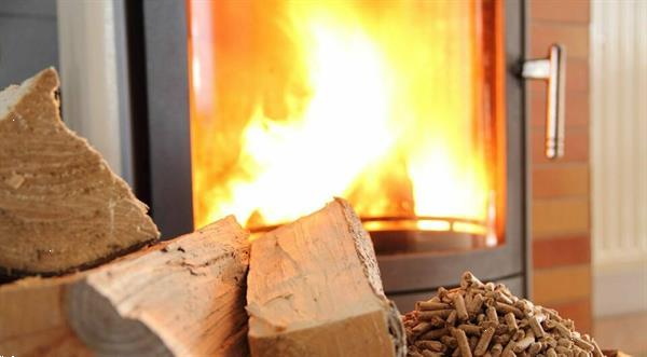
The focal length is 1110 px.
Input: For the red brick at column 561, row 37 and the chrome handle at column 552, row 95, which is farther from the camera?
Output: the red brick
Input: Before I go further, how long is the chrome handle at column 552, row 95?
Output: 156 millimetres
